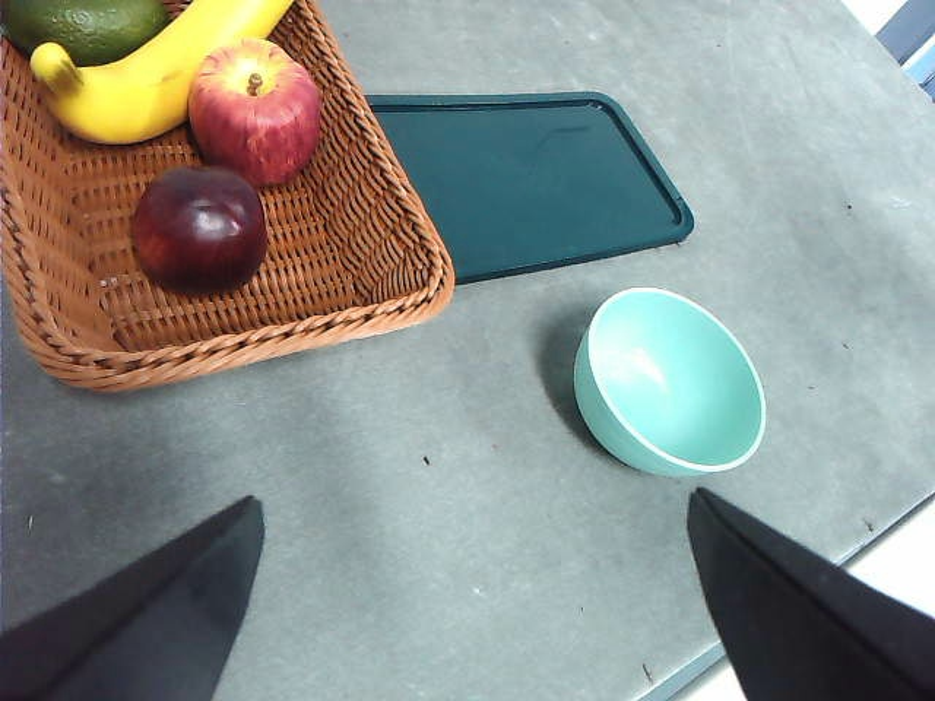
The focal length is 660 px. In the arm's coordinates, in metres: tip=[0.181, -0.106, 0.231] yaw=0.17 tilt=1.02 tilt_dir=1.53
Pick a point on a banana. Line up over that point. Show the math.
Banana: pixel (127, 101)
Going straight down, the gripper lands at: (322, 696)
Gap right in the picture ≈ -0.142 m
Gap up in the picture ≈ 0.255 m
Picture right, in the arm's axes = (cos(yaw), sin(yaw)) = (cos(0.17), sin(0.17)) = (0.986, 0.169)
Picture up, in the arm's axes = (-sin(yaw), cos(yaw)) = (-0.169, 0.986)
Move = gap right · picture right + gap up · picture up = -0.142 · (0.986, 0.169) + 0.255 · (-0.169, 0.986) = (-0.183, 0.227) m
Target = tip + move = (0.181, -0.106) + (-0.183, 0.227) = (-0.002, 0.121) m
Length of the move = √((-0.183)² + 0.227²) = 0.292 m
Lined up already (within 0.02 m)? 0.292 ≥ 0.02, so no
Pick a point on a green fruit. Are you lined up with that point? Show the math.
Green fruit: pixel (98, 29)
Going straight down, the gripper lands at: (322, 696)
Gap right in the picture ≈ -0.171 m
Gap up in the picture ≈ 0.304 m
Picture right, in the arm's axes = (cos(yaw), sin(yaw)) = (cos(0.17), sin(0.17)) = (0.986, 0.169)
Picture up, in the arm's axes = (-sin(yaw), cos(yaw)) = (-0.169, 0.986)
Move = gap right · picture right + gap up · picture up = -0.171 · (0.986, 0.169) + 0.304 · (-0.169, 0.986) = (-0.220, 0.271) m
Target = tip + move = (0.181, -0.106) + (-0.220, 0.271) = (-0.039, 0.165) m
Length of the move = √((-0.220)² + 0.271²) = 0.349 m
Lined up (within 0.02 m)? 0.349 ≥ 0.02, so no
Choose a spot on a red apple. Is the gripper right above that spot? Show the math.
Red apple: pixel (254, 101)
Going straight down, the gripper lands at: (322, 696)
Gap right in the picture ≈ -0.081 m
Gap up in the picture ≈ 0.260 m
Picture right, in the arm's axes = (cos(yaw), sin(yaw)) = (cos(0.17), sin(0.17)) = (0.986, 0.169)
Picture up, in the arm's axes = (-sin(yaw), cos(yaw)) = (-0.169, 0.986)
Move = gap right · picture right + gap up · picture up = -0.081 · (0.986, 0.169) + 0.260 · (-0.169, 0.986) = (-0.124, 0.243) m
Target = tip + move = (0.181, -0.106) + (-0.124, 0.243) = (0.057, 0.137) m
Length of the move = √((-0.124)² + 0.243²) = 0.273 m
Lined up (within 0.02 m)? 0.273 ≥ 0.02, so no
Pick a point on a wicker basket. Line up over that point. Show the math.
Wicker basket: pixel (358, 263)
Going straight down, the gripper lands at: (322, 696)
Gap right in the picture ≈ -0.013 m, ignoring height (the point only appears right of the landing spot because of the viewpoint)
Gap up in the picture ≈ 0.221 m
Picture right, in the arm's axes = (cos(yaw), sin(yaw)) = (cos(0.17), sin(0.17)) = (0.986, 0.169)
Picture up, in the arm's axes = (-sin(yaw), cos(yaw)) = (-0.169, 0.986)
Move = gap right · picture right + gap up · picture up = -0.013 · (0.986, 0.169) + 0.221 · (-0.169, 0.986) = (-0.050, 0.216) m
Target = tip + move = (0.181, -0.106) + (-0.050, 0.216) = (0.131, 0.110) m
Length of the move = √((-0.050)² + 0.216²) = 0.222 m
Lined up already (within 0.02 m)? 0.222 ≥ 0.02, so no
